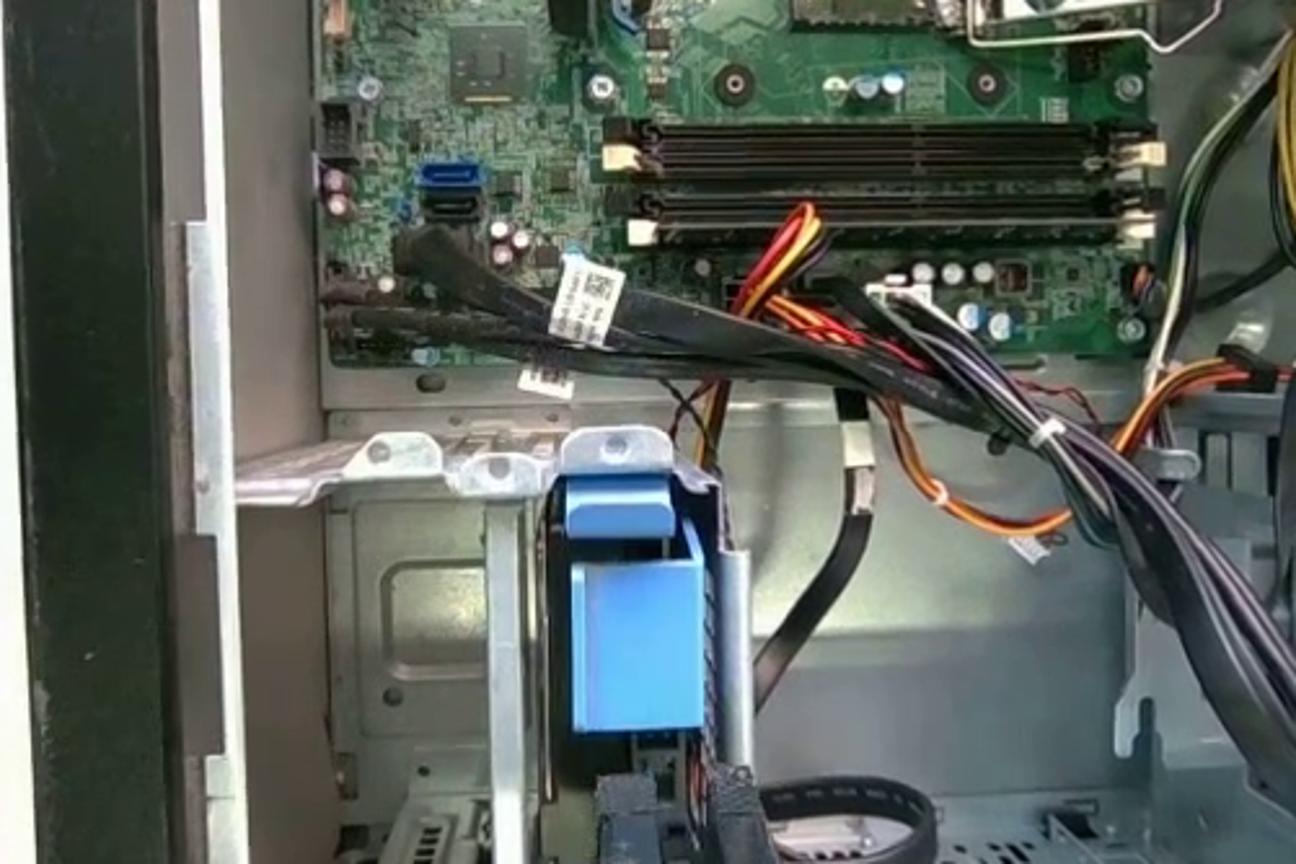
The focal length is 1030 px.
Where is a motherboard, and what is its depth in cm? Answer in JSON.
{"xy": [640, 14], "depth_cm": 29.5}
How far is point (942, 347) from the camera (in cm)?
25.2
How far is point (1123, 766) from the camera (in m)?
0.326
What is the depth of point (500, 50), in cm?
29.3
